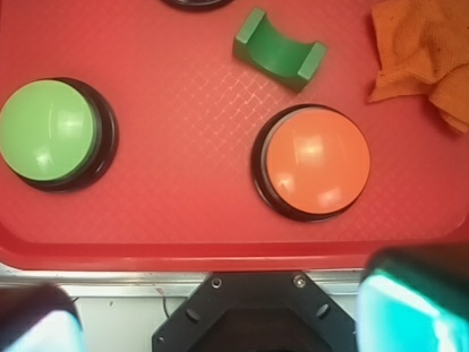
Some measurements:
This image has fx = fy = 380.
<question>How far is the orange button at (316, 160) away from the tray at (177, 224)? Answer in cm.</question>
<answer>11.2 cm</answer>
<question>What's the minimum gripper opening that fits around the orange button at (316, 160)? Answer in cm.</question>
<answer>7.1 cm</answer>
